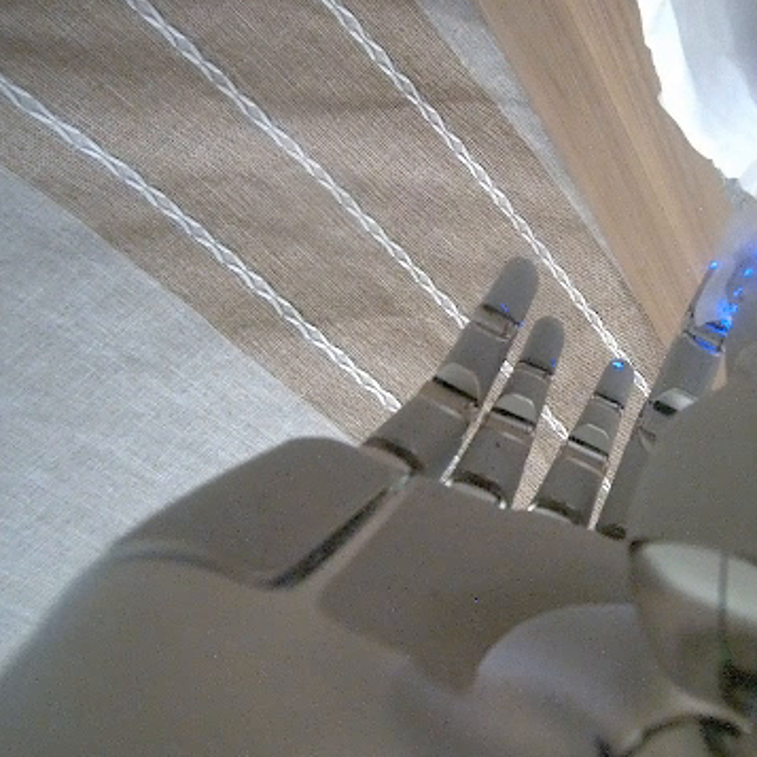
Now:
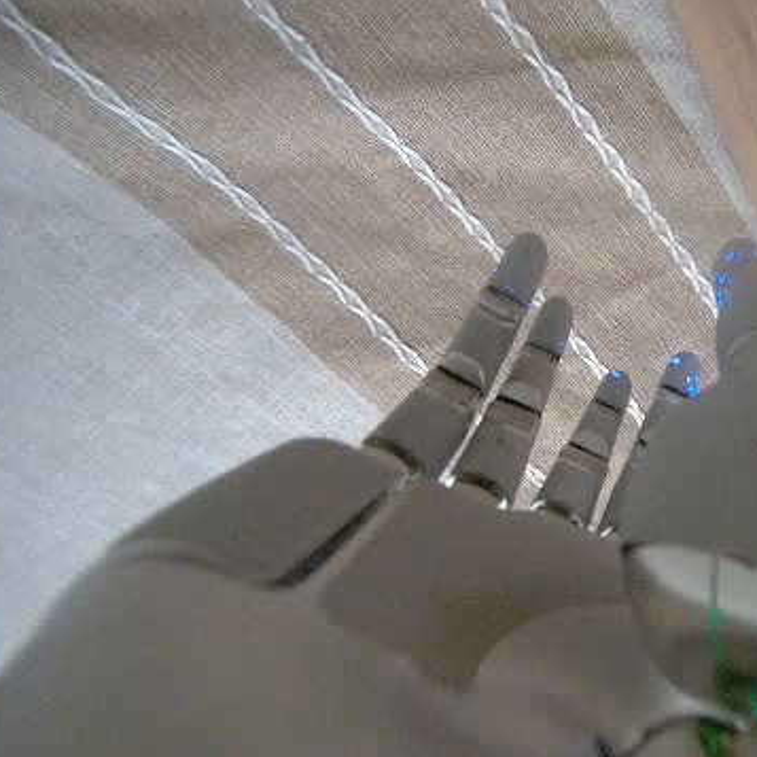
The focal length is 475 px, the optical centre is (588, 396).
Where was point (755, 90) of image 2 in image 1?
[572, 123]
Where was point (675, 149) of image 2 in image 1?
[526, 169]
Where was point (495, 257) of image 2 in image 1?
[388, 250]
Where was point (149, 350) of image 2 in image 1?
[49, 334]
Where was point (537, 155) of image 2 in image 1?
[420, 170]
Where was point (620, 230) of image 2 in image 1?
[490, 228]
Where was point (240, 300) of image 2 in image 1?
[150, 285]
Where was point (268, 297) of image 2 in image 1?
[178, 283]
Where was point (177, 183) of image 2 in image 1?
[93, 182]
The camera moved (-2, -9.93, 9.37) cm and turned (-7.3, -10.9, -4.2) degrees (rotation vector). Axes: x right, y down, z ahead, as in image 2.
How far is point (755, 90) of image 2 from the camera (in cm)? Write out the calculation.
In image 1: (572, 123)
Lens distortion: small, but non-square pixels can throw off triangulation
Depth ≈ 28.4 cm
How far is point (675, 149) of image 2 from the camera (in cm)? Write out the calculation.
In image 1: (526, 169)
Lens distortion: small, but non-square pixels can throw off triangulation
Depth ≈ 34.7 cm
